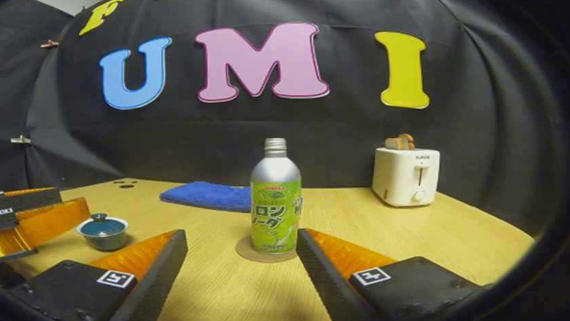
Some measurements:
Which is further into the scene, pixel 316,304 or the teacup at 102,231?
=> The teacup at 102,231
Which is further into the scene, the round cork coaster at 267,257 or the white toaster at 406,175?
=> The white toaster
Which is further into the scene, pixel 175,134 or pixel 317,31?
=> Pixel 175,134
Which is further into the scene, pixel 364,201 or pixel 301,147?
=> Pixel 301,147
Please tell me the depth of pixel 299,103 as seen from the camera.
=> 22.7 inches
